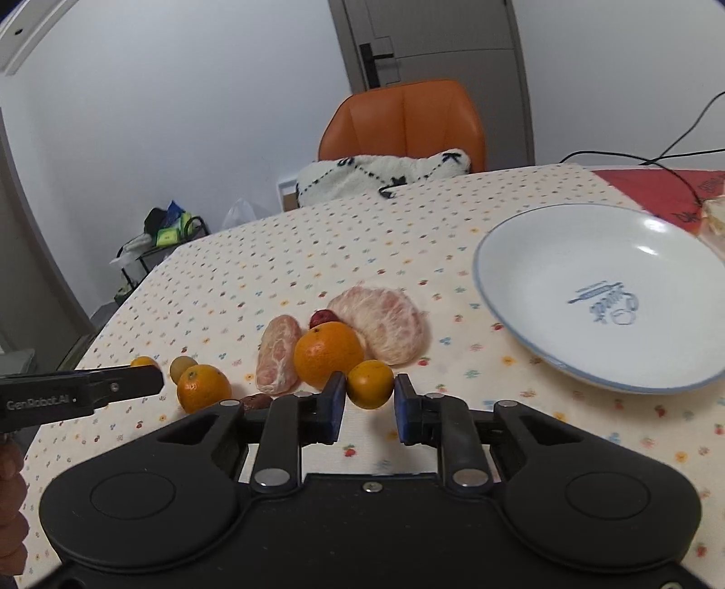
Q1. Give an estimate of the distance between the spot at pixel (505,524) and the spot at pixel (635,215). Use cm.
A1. About 29.2 cm.

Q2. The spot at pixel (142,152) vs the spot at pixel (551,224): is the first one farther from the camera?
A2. Yes.

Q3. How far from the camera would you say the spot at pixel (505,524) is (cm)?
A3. About 4.3 cm.

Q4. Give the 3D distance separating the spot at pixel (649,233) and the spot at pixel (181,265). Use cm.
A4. About 57.7 cm.

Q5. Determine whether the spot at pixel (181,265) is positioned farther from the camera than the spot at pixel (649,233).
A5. Yes.

